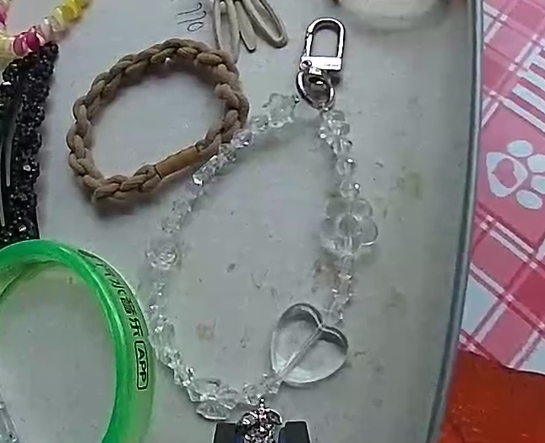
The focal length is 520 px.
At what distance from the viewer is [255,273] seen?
0.444 ft

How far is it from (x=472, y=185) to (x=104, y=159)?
0.363ft

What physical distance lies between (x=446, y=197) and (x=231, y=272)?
59 millimetres

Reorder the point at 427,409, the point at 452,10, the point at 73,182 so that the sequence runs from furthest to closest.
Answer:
the point at 73,182, the point at 452,10, the point at 427,409

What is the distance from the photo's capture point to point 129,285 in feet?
0.475

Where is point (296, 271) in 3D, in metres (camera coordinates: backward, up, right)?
(-0.133, -0.013, 0.006)

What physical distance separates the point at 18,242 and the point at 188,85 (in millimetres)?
73

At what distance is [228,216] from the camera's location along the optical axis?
0.141 metres

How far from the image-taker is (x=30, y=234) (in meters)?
0.154

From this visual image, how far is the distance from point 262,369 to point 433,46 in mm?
102

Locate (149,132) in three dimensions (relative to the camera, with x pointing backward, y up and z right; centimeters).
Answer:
(-15.5, 2.8, -3.7)

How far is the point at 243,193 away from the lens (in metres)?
0.142

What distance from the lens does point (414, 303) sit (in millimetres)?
123

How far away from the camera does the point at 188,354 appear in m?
0.135

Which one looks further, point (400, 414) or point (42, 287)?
point (42, 287)

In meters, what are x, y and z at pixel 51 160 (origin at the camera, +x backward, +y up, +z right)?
(-0.165, 0.023, -0.074)

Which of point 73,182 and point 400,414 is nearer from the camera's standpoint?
point 400,414

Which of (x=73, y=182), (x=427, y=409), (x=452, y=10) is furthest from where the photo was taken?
(x=73, y=182)

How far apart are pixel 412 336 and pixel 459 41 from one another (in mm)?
84

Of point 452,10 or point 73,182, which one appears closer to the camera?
point 452,10

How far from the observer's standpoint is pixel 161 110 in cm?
15.6

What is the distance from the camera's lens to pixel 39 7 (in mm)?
191

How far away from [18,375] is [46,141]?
0.080 metres
